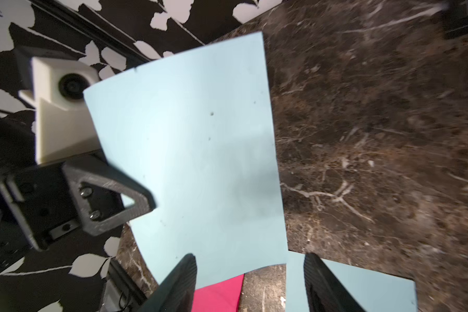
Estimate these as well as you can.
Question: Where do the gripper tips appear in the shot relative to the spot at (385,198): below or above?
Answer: Below.

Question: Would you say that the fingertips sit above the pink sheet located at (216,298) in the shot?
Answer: Yes.

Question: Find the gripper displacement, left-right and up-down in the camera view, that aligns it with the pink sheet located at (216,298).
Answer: 61 millimetres left, 283 millimetres down.

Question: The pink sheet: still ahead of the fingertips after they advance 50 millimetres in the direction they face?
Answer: Yes.

